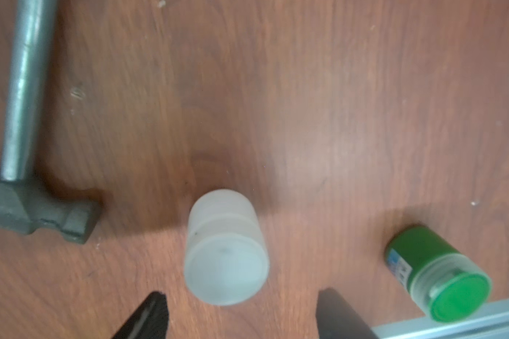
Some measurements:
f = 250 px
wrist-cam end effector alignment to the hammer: left by 7cm / up by 7cm
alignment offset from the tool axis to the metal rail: right by 19cm / down by 11cm
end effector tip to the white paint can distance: 2cm
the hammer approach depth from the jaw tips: 2cm
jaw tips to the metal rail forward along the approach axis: 5cm
